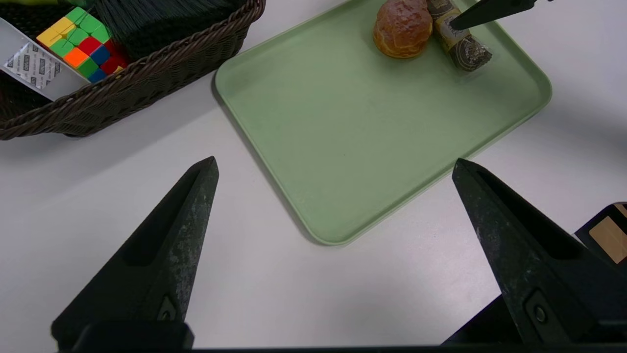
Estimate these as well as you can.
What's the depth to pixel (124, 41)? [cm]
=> I'd estimate 32.5 cm.
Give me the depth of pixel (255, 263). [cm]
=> The depth is 34.5 cm.
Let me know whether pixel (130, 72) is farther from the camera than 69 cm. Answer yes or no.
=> no
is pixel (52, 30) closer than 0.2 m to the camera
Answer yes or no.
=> no
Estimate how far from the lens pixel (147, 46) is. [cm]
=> Roughly 34.6 cm from the viewpoint.
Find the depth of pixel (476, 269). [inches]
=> I'd estimate 14.0 in.
